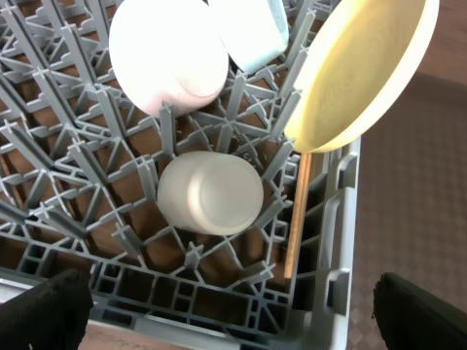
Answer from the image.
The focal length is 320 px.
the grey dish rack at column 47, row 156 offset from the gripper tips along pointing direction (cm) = 19.6
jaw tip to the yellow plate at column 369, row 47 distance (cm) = 27.7
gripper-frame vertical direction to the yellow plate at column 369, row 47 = up
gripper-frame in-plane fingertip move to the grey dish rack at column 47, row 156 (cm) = 17.0 to the left; 3.9 down
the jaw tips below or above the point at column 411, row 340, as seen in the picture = above
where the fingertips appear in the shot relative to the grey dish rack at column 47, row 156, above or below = below
